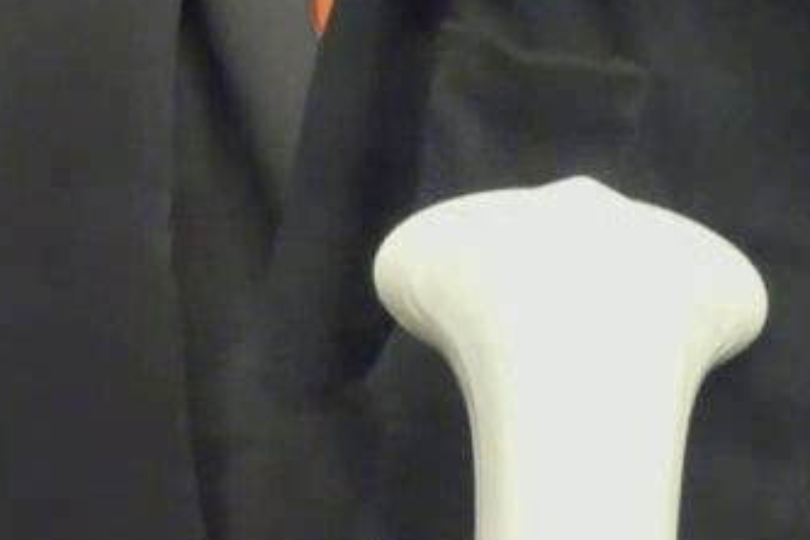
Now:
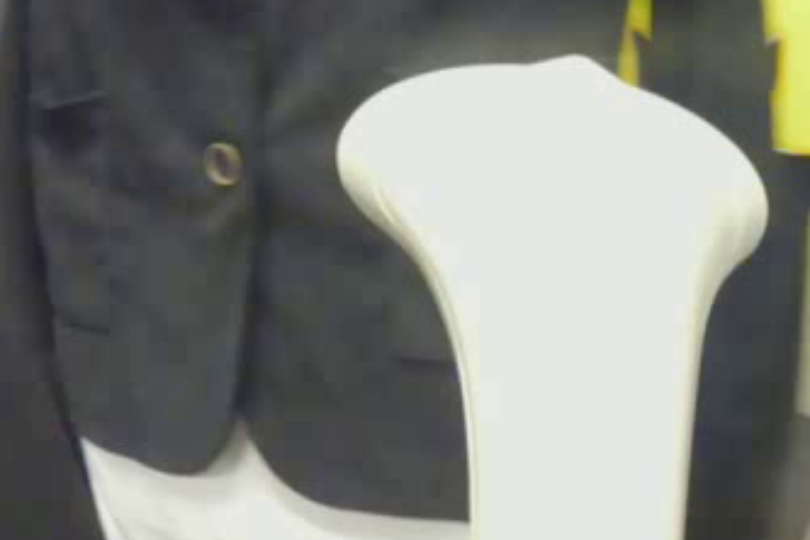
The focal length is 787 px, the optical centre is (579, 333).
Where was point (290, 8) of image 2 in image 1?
out of view
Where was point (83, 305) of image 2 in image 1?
hidden
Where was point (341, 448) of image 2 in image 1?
out of view
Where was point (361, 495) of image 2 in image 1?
out of view
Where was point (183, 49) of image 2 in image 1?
out of view
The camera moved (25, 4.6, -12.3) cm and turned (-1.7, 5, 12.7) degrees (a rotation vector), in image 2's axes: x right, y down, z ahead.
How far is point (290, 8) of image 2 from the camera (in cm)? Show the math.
Same point in image 1: out of view, so can't triangulate
Estimated depth ≈ 33.0 cm
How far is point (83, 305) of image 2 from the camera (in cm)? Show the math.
Same point in image 1: hidden, so can't triangulate
Estimated depth ≈ 41.4 cm
